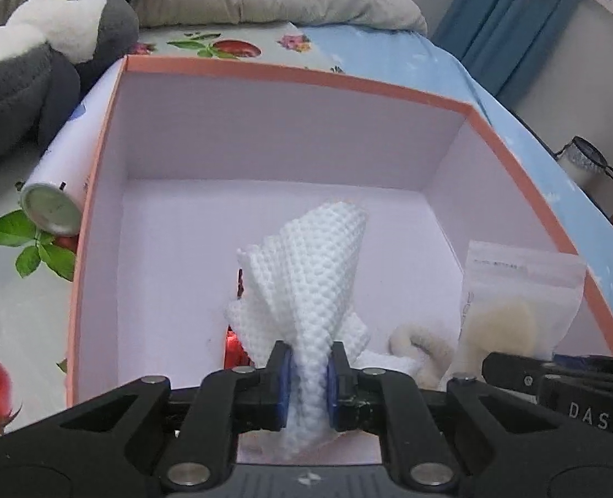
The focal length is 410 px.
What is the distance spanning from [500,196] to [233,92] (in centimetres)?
23.4

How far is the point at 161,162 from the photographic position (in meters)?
0.320

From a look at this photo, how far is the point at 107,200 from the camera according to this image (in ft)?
0.709

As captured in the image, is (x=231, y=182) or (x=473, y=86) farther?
(x=473, y=86)

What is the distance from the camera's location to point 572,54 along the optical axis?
1.642m

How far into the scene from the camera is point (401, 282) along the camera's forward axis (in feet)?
1.126

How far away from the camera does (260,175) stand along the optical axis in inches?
14.22

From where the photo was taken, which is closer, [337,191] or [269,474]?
[269,474]

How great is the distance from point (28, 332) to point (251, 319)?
0.178 m

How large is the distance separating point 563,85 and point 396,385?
7.595 feet

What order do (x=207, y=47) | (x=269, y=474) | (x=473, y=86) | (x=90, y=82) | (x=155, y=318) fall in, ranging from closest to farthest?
(x=269, y=474), (x=155, y=318), (x=90, y=82), (x=207, y=47), (x=473, y=86)

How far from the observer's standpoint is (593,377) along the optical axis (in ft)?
0.433

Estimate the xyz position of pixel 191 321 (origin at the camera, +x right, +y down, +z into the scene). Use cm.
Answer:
(-7.8, 4.9, 26.8)

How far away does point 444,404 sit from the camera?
3.55 inches

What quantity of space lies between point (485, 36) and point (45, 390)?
2.379m

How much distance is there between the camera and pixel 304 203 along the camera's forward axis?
368 mm

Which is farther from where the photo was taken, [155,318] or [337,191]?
[337,191]

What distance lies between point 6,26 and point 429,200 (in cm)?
47.7

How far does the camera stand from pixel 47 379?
0.213 metres

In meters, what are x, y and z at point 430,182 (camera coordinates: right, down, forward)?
(0.129, -0.070, 0.414)

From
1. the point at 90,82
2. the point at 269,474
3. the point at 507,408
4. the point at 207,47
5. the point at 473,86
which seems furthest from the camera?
the point at 473,86

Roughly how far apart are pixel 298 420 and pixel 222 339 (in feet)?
0.490

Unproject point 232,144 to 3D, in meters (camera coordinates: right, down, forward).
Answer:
(-0.060, -0.086, 0.326)
